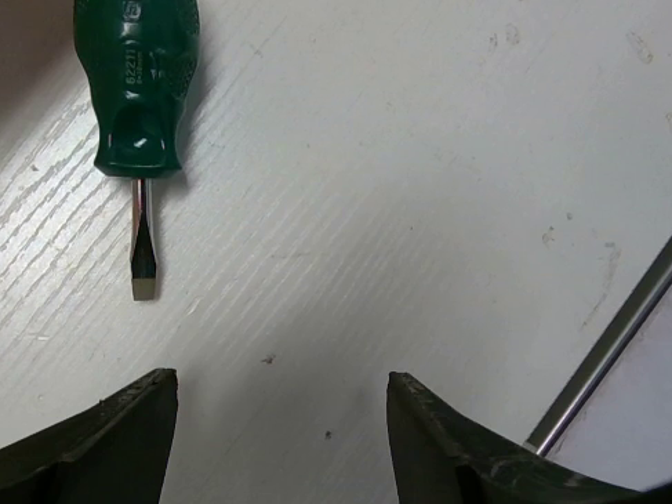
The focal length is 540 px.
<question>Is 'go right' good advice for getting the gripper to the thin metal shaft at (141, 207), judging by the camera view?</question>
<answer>No.</answer>
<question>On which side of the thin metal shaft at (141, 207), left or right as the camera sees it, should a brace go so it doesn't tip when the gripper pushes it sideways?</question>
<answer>Left.</answer>
